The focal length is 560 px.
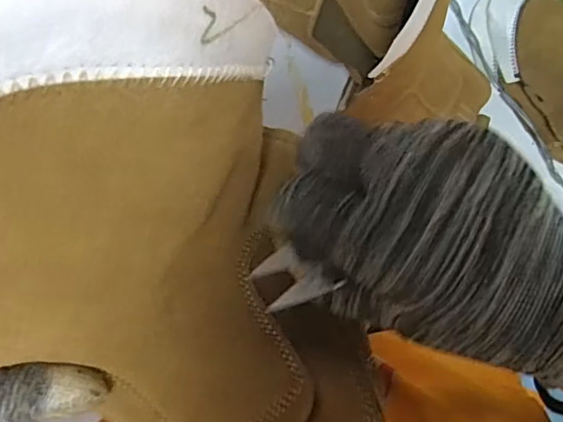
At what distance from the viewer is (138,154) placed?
17.0 cm

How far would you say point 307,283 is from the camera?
8.07 inches

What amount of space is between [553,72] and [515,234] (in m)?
0.47

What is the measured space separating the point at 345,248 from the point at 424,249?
2.7 cm

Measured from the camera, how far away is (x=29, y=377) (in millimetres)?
222

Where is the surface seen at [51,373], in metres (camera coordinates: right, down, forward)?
(-0.083, 0.060, 0.225)

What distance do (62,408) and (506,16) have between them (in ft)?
1.94

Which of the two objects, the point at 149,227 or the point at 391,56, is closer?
the point at 149,227

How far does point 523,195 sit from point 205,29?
125 mm

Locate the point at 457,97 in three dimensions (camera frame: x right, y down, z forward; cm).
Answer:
(19.2, -12.3, 58.5)

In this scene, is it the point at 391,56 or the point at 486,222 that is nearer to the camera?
the point at 486,222

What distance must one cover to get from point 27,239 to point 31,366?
0.07m

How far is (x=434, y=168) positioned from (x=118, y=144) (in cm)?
10.0

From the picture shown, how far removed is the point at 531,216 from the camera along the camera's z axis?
0.640 ft

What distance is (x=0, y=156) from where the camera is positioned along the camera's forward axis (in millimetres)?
149

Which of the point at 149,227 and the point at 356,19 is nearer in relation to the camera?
the point at 149,227

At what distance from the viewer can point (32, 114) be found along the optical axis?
144 millimetres

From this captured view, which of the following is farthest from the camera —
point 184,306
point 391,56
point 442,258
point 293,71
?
point 293,71

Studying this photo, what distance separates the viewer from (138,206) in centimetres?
18.6

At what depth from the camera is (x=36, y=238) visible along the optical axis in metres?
0.17

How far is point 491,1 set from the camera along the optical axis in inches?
24.52

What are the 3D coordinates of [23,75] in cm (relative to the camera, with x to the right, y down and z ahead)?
(-5.8, -3.1, 13.6)

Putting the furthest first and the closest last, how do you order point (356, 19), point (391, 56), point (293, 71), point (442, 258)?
point (293, 71) → point (356, 19) → point (391, 56) → point (442, 258)
